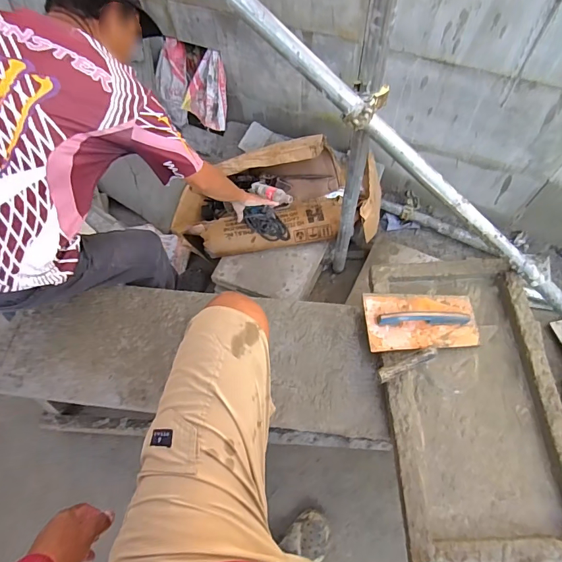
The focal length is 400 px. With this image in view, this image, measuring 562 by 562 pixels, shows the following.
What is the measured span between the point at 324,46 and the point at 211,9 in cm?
41.7

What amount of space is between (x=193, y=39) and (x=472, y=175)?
1181 mm

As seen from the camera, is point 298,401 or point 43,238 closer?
point 43,238

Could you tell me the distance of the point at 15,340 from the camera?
1140mm

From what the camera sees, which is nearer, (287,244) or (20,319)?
(20,319)

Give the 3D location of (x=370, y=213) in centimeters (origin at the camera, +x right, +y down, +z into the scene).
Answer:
(33.0, -25.0, 144.5)

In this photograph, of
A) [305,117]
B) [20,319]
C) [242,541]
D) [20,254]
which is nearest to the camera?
[242,541]

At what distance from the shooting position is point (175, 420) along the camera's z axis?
51.0cm

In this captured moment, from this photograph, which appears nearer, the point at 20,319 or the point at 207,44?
the point at 20,319

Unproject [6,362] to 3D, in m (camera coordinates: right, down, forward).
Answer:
(-0.766, 0.224, 1.124)

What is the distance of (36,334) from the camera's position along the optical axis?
3.805 feet

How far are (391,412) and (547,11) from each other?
109.1cm

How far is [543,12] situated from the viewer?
0.984 m

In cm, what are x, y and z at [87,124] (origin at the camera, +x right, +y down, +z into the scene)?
(-40.0, -32.6, 80.7)

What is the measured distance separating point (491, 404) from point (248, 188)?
42.14 inches

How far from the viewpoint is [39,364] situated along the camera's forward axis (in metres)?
1.125

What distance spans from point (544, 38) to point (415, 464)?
1152 millimetres

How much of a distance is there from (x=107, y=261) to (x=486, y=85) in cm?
123.6

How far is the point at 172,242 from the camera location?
165.6 cm

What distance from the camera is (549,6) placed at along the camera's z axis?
0.968 meters

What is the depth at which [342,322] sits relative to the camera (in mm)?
1136

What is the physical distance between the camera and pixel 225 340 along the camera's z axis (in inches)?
21.94

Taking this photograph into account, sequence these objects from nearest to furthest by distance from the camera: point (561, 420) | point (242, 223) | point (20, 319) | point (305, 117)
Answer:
point (561, 420)
point (20, 319)
point (242, 223)
point (305, 117)
